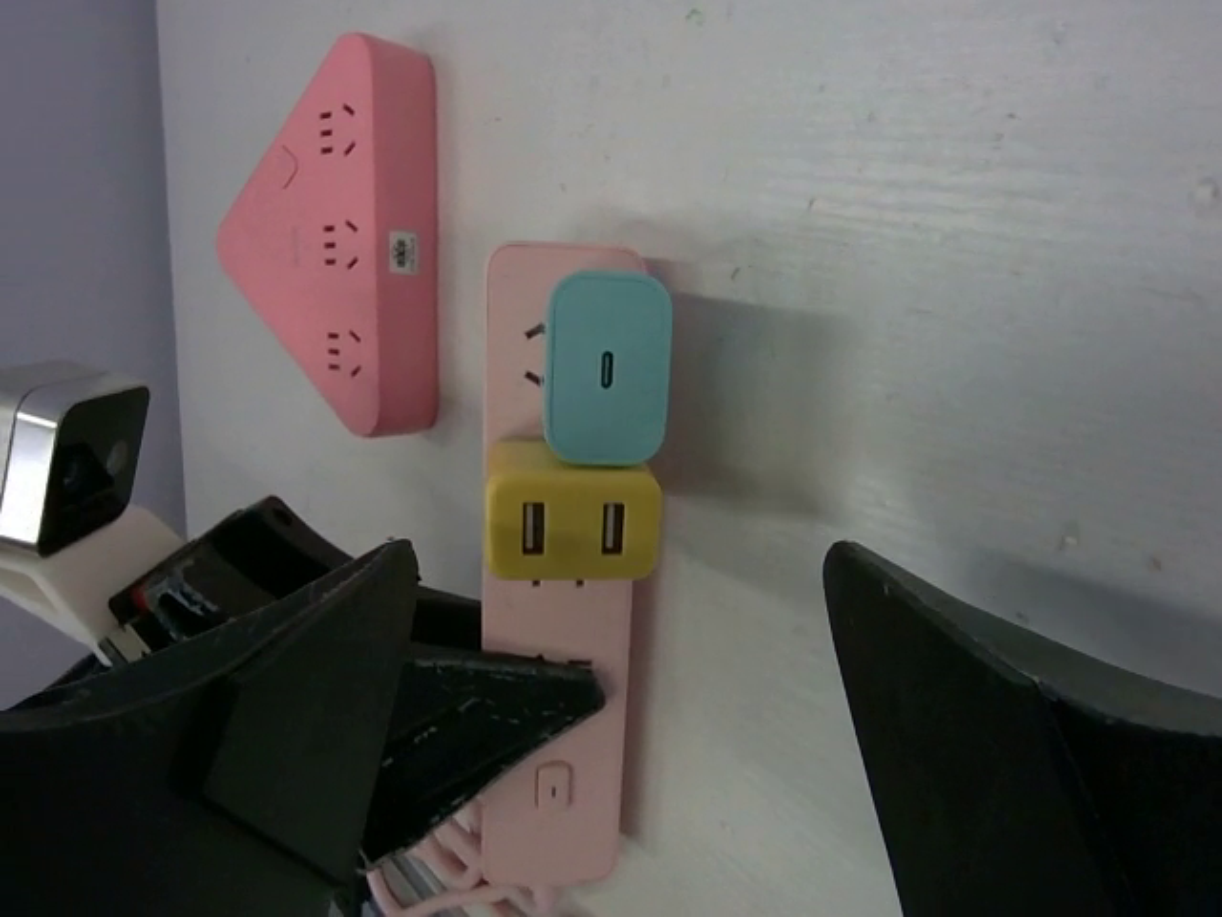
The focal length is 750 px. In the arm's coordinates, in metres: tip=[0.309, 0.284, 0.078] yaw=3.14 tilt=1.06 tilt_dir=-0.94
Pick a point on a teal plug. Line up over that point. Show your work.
Teal plug: pixel (608, 369)
Spot straight below the gripper: (804, 522)
Offset right in the image ≈ -0.014 m
Offset up in the image ≈ 0.038 m
Image right, in the arm's axes = (cos(yaw), sin(yaw)) = (cos(3.14), sin(3.14)) = (-1.000, 0.002)
Image up, in the arm's axes = (-sin(yaw), cos(yaw)) = (-0.002, -1.000)
Move = offset right × image right + offset up × image up = -0.014 × (-1.000, 0.002) + 0.038 × (-0.002, -1.000) = (0.014, -0.038) m
Goal = tip + move = (0.309, 0.284) + (0.014, -0.038) = (0.323, 0.246) m
Length of the move = √(0.014² + (-0.038)²) = 0.040 m
Lined up before the move (within 0.02 m)? 0.040 ≥ 0.02, so no
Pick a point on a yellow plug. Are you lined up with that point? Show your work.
Yellow plug: pixel (573, 511)
Spot straight below the gripper: (804, 522)
Offset right in the image ≈ -0.023 m
Offset up in the image ≈ 0.006 m
Image right, in the arm's axes = (cos(yaw), sin(yaw)) = (cos(3.14), sin(3.14)) = (-1.000, 0.002)
Image up, in the arm's axes = (-sin(yaw), cos(yaw)) = (-0.002, -1.000)
Move = offset right × image right + offset up × image up = -0.023 × (-1.000, 0.002) + 0.006 × (-0.002, -1.000) = (0.023, -0.006) m
Goal = tip + move = (0.309, 0.284) + (0.023, -0.006) = (0.332, 0.278) m
Length of the move = √(0.023² + (-0.006)²) = 0.024 m
Lined up (within 0.02 m)? 0.024 ≥ 0.02, so no
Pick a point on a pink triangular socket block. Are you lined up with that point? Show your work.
Pink triangular socket block: pixel (344, 230)
Spot straight below the gripper: (804, 522)
Offset right in the image ≈ -0.181 m
Offset up in the image ≈ 0.096 m
Image right, in the arm's axes = (cos(yaw), sin(yaw)) = (cos(3.14), sin(3.14)) = (-1.000, 0.002)
Image up, in the arm's axes = (-sin(yaw), cos(yaw)) = (-0.002, -1.000)
Move = offset right × image right + offset up × image up = -0.181 × (-1.000, 0.002) + 0.096 × (-0.002, -1.000) = (0.181, -0.096) m
Goal = tip + move = (0.309, 0.284) + (0.181, -0.096) = (0.490, 0.188) m
Length of the move = √(0.181² + (-0.096)²) = 0.205 m
Lined up (within 0.02 m)? 0.205 ≥ 0.02, so no
